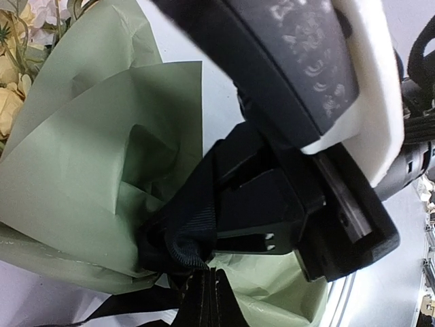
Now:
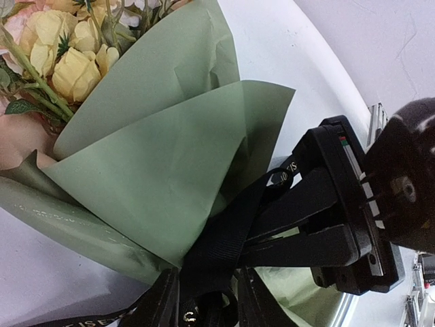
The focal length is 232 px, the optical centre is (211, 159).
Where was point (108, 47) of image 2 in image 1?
[22, 75]
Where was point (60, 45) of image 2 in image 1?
out of view
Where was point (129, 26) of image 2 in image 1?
[45, 46]
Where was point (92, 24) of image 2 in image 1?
[9, 56]
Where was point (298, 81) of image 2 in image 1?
hidden
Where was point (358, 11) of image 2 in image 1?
out of view
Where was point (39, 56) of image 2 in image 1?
out of view
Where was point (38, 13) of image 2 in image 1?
out of view
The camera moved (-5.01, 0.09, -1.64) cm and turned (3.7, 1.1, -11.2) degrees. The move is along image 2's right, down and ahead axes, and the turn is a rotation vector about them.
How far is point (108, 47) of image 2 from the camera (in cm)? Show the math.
Match in image 1: (22, 75)
Lens distortion: too large to triangulate
Depth by eye ~ 13.6 cm
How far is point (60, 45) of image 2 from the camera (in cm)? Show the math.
Match in image 1: out of view, so can't triangulate
Depth by eye ~ 12.9 cm
